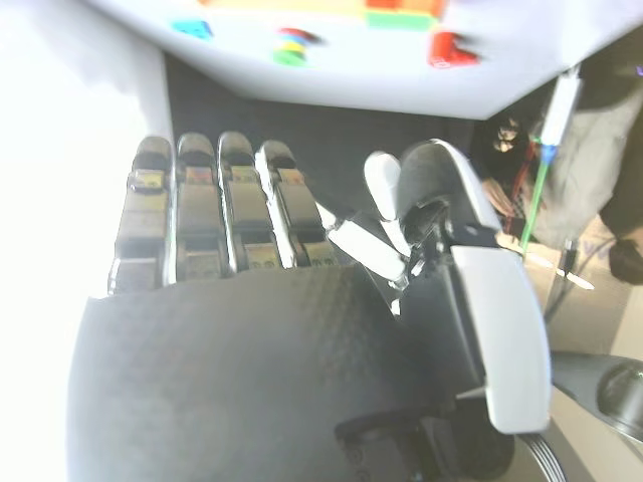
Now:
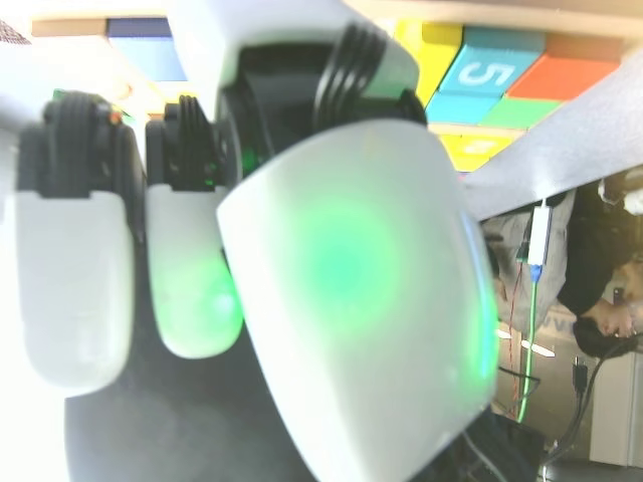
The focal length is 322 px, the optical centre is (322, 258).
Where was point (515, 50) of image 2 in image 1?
out of view
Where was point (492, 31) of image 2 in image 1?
out of view
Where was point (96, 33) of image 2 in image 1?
out of view
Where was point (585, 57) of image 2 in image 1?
out of view
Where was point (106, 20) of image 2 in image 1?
out of view
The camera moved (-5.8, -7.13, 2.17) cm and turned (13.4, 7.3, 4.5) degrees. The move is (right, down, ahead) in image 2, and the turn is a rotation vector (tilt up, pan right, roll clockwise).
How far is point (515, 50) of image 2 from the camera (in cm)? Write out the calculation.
Match in image 1: out of view, so can't triangulate
Depth by eye: about 11.0 cm
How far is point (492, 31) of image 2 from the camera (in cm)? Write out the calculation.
Match in image 1: out of view, so can't triangulate
Depth by eye: about 11.0 cm
